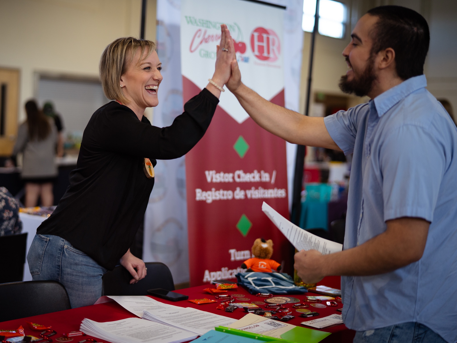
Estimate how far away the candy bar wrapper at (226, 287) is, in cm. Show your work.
Opposite edges: (216, 287), (237, 285)
Physical size ≈ 8.3 cm
Size in the image = sqrt((237 - 216)^2 + (287 - 285)^2) = 21 px
Focal length ≈ 460 px
Depth = focal length * physical size / size in the image = 460 * 8.3 / 21 = 181.8 cm
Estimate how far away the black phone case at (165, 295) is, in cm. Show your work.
Opposite edges: (149, 289), (184, 299)
Physical size ≈ 12.8 cm
Size in the image = sqrt((184 - 149)^2 + (299 - 289)^2) = 36 px
Depth = focal length * physical size / size in the image = 460 * 12.8 / 36 = 163.6 cm
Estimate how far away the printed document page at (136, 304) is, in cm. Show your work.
Opposite edges: (104, 296), (176, 306)
Physical size ≈ 23.4 cm
Size in the image = sqrt((176 - 104)^2 + (306 - 296)^2) = 73 px
Depth = focal length * physical size / size in the image = 460 * 23.4 / 73 = 147.5 cm
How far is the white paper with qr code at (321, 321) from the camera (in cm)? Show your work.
Opposite edges: (303, 324), (341, 315)
Physical size ≈ 12.0 cm
Size in the image = sqrt((341 - 303)^2 + (324 - 315)^2) = 39 px
Depth = focal length * physical size / size in the image = 460 * 12.0 / 39 = 141.5 cm
